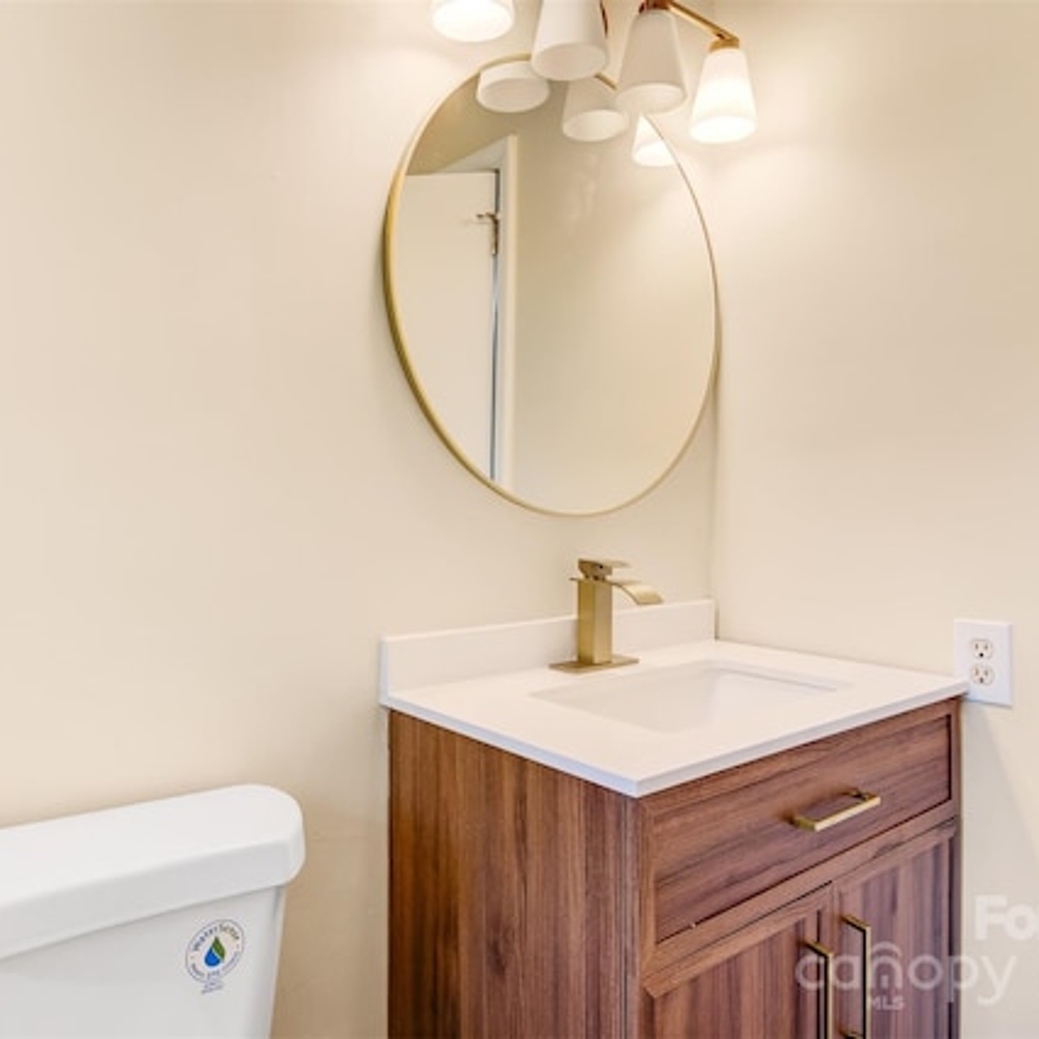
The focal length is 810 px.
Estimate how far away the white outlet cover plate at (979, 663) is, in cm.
121.4
